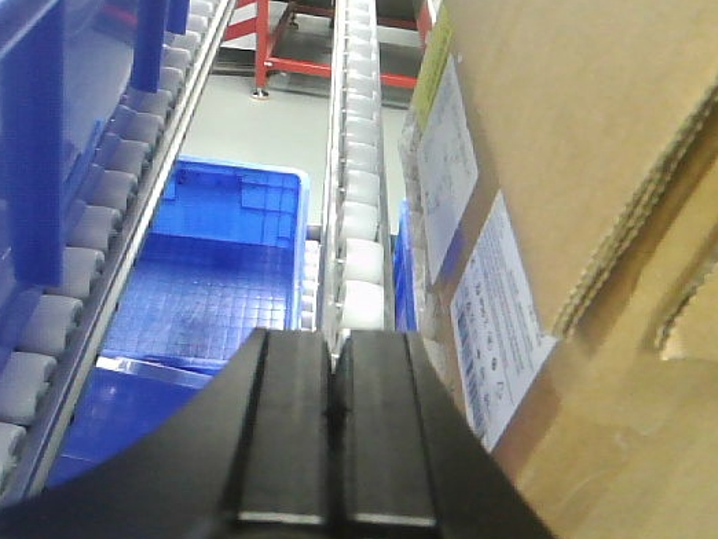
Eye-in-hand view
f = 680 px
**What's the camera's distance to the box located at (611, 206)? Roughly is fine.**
16 centimetres

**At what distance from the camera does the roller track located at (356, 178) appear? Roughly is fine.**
46 centimetres

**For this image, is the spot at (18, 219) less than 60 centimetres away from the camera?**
yep

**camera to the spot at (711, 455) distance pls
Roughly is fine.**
19 centimetres

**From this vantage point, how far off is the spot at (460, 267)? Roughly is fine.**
30 centimetres

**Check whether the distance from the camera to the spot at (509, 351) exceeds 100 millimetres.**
yep

